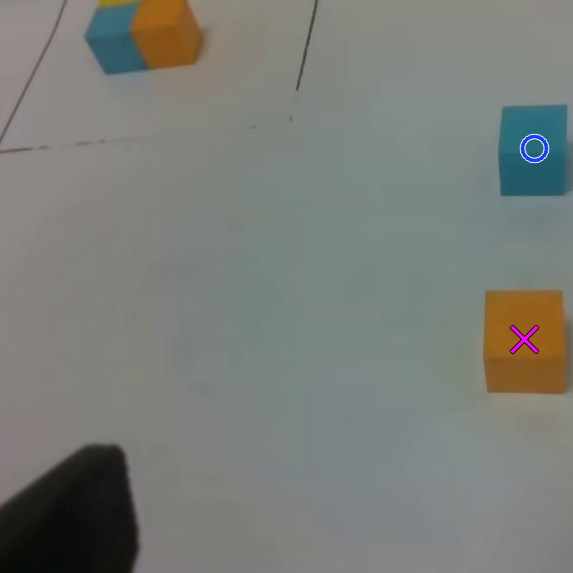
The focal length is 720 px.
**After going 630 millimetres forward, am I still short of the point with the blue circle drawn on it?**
no

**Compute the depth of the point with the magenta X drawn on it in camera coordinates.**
It's roughly 360 millimetres from the lens.

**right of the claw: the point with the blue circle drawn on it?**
yes

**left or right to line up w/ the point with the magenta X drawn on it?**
Easy: right.

